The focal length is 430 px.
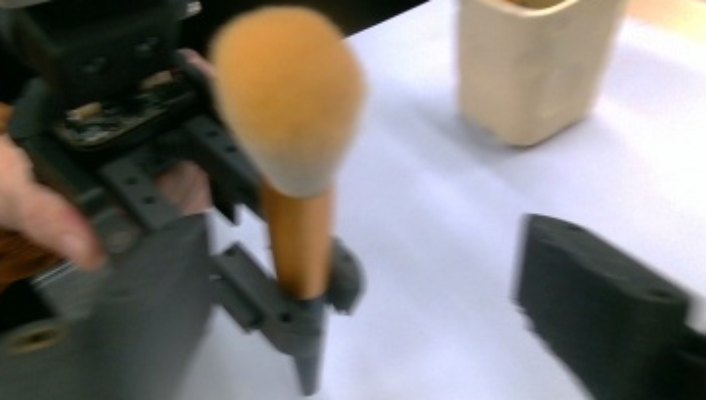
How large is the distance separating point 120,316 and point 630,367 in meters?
0.079

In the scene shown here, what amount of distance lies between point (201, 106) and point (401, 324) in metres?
0.166

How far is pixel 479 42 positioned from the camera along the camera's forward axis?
29.3 centimetres

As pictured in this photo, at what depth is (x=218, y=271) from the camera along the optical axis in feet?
0.432

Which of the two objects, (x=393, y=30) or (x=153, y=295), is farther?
(x=393, y=30)

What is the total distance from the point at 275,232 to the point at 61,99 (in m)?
0.097

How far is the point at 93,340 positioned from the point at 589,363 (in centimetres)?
8.1

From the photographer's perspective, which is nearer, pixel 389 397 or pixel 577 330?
pixel 577 330

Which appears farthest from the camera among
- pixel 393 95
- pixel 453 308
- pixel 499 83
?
pixel 393 95

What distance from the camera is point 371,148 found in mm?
362

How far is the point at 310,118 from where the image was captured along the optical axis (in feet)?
0.249

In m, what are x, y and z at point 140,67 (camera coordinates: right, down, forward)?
(-0.080, -0.050, 0.156)

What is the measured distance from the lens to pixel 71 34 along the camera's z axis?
0.128 metres

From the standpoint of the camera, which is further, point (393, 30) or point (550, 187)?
point (393, 30)

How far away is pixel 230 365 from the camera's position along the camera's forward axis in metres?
0.254

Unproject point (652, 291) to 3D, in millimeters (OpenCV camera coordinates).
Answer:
(45, 14, 67)

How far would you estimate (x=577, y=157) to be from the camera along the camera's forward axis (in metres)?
0.313

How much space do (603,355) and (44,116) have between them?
0.583ft

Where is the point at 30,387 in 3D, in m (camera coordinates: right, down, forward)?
(-0.040, 0.023, 0.050)

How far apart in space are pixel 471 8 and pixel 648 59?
0.618 feet

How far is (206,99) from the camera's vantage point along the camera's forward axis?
16.9 cm

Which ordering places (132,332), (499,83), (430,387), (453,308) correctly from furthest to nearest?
(499,83)
(453,308)
(430,387)
(132,332)

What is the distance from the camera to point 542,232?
88 millimetres
